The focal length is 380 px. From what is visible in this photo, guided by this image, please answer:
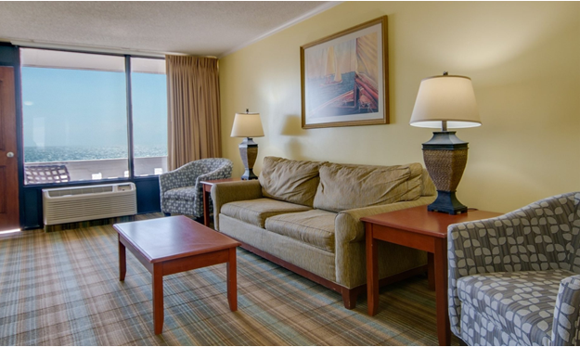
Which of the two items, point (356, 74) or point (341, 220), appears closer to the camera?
point (341, 220)

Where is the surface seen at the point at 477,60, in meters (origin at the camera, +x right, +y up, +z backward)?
(1.24, 0.75, -2.54)

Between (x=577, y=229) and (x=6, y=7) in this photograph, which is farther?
(x=6, y=7)

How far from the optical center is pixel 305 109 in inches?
160

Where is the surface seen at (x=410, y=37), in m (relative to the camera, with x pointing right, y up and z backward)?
(0.93, 1.05, -2.94)

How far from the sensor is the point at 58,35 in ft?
14.9

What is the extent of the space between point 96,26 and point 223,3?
1648 mm

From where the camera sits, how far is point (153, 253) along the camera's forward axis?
2.20m

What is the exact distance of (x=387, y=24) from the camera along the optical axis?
311cm

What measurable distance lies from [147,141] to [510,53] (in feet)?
15.5

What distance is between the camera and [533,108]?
2.28 m

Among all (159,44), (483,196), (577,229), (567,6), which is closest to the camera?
(577,229)

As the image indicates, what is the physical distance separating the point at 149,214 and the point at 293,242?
3437mm

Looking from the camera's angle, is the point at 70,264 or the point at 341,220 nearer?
the point at 341,220

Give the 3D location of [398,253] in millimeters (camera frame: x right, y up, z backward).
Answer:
(727, -537, -2561)

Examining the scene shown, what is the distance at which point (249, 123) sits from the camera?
4.39 meters

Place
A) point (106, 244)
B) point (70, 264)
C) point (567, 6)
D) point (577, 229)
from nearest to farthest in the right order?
point (577, 229) → point (567, 6) → point (70, 264) → point (106, 244)

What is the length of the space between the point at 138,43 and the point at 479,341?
498 centimetres

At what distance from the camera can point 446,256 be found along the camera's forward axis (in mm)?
1858

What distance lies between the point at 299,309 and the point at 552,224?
145cm

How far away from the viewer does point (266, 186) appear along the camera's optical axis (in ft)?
13.0

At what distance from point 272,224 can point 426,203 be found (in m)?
1.16

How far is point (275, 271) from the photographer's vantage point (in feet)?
10.1
